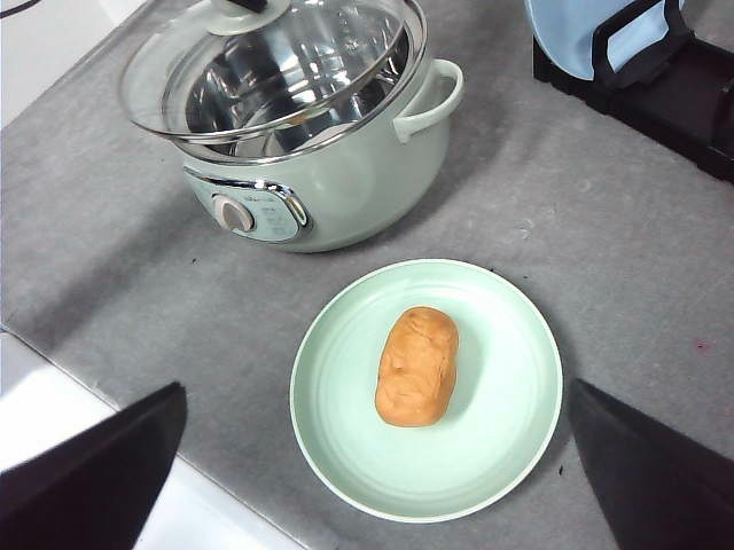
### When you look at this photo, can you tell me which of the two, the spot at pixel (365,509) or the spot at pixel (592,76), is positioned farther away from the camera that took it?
The spot at pixel (592,76).

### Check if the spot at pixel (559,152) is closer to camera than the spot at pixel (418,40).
No.

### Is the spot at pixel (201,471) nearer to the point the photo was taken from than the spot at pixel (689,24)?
Yes.

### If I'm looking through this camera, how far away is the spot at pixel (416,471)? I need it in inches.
14.2 inches.

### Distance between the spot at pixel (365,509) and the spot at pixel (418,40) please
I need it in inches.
13.7 inches.

